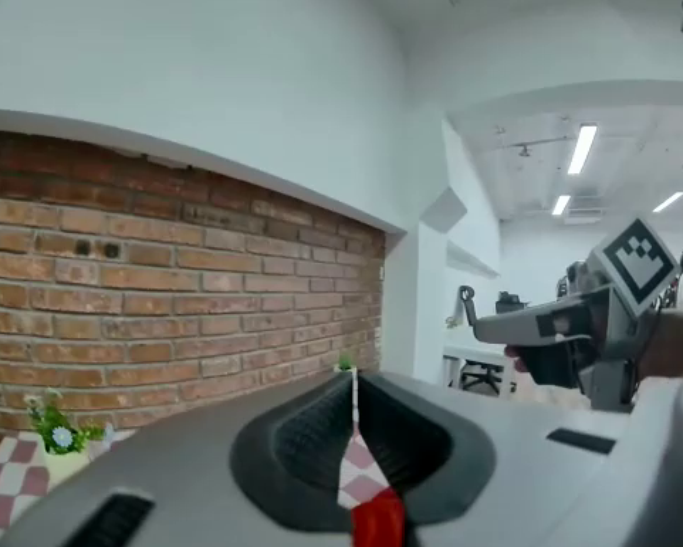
Q: How far does the camera sit from point column 455, row 236 (cm)? A rough figure will do. Number only.
A: 157
Q: Point column 250, row 181 and point column 527, row 247: which one is nearer to the camera?
A: point column 250, row 181
Q: Work out how far point column 509, row 162 is from the camera's viewpoint. I need it in cm. A rough figure will do. Number only.
A: 261
Q: How far is point column 227, row 246 from where the picture was taken (cm)? A rough figure will do. Number only.
A: 56
Q: What's the depth to point column 315, row 323 (cm)? A rough figure will do. Number only.
A: 79
